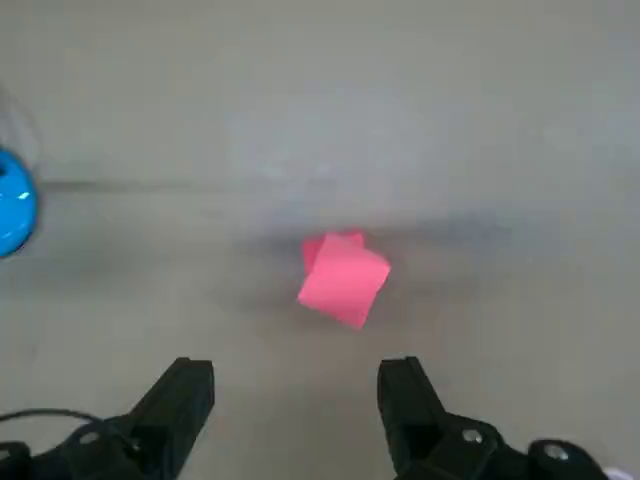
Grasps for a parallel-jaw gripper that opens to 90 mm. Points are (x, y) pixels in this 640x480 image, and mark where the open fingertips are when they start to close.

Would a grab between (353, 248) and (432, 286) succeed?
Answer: No

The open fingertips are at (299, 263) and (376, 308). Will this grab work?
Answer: Yes

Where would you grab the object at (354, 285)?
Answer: [[303, 255], [383, 291]]

